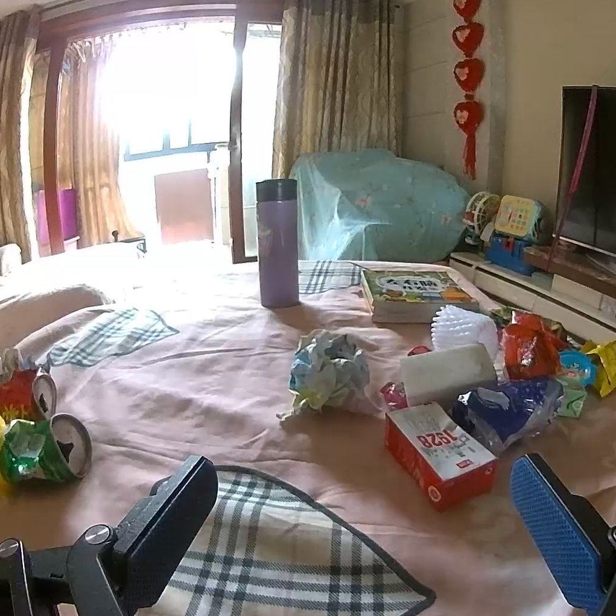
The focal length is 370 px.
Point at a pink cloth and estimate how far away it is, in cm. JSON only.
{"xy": [233, 390], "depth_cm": 35.3}
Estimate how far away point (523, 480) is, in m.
0.102
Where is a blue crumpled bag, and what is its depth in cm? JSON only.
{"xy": [505, 411], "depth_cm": 26.1}
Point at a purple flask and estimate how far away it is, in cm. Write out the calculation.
Position in the image: (277, 243)
Opposite edges: (257, 244), (297, 243)
Apparent size = √((297 − 257)² + (244 − 243)²) = 40 px
True size ≈ 6.0 cm
Distance from the camera = focal length × true size / apparent size = 370 × 6.0 / 40 = 55.5 cm
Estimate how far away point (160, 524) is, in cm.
7.2
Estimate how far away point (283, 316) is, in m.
0.518
